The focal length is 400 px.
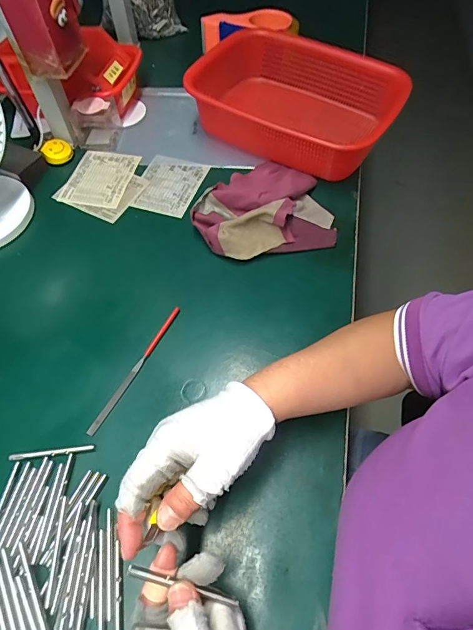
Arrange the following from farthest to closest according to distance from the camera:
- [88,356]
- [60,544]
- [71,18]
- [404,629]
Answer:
[71,18] > [88,356] > [60,544] > [404,629]

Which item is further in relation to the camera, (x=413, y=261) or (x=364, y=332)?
(x=413, y=261)

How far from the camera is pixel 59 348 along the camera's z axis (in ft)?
1.405

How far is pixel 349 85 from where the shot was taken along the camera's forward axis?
61.3 centimetres

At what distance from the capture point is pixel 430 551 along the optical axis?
23.6 cm

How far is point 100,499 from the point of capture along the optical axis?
1.143 feet

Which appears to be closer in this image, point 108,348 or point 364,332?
point 364,332

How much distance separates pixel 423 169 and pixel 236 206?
1.144 meters

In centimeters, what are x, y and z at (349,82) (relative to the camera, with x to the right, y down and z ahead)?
(17.3, -35.7, 61.1)

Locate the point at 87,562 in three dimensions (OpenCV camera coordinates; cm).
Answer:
(-12.0, 19.9, 32.0)

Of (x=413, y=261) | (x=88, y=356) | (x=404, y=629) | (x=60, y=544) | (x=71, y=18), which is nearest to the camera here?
(x=404, y=629)

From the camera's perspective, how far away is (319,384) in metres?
0.325

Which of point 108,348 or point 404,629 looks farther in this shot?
point 108,348

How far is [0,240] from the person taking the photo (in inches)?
20.04

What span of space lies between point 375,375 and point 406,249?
5.412 feet

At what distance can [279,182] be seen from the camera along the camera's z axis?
52.8cm

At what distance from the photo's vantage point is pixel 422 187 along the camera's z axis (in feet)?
4.874

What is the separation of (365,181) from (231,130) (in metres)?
1.092

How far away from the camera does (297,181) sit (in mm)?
541

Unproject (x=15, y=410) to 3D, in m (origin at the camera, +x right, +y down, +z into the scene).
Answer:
(-0.220, 0.095, 0.396)

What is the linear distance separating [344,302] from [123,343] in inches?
9.92

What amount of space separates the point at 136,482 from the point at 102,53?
67.8 cm

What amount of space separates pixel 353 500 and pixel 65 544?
0.237m
